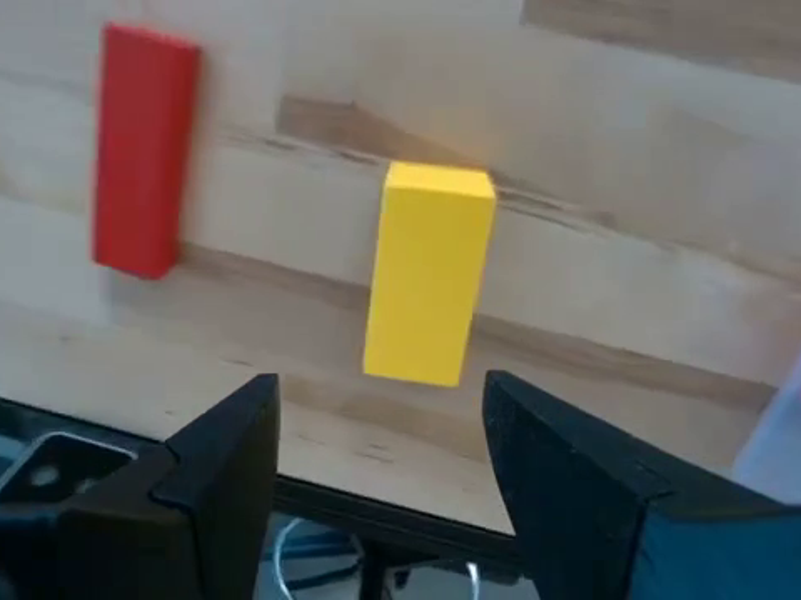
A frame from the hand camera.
Lining the jaws up with the red block at (149, 59) requires a translation of 6.4 centimetres left and 6.7 centimetres up.
Lining up the fingers on the yellow block at (438, 199) means moving them 1.6 centimetres right and 3.1 centimetres up.
Looking through the camera, the yellow block at (438, 199) is about 14.3 centimetres away.
For the fingertips to be even with the red block at (149, 59), the arm must advance 7.3 centimetres.
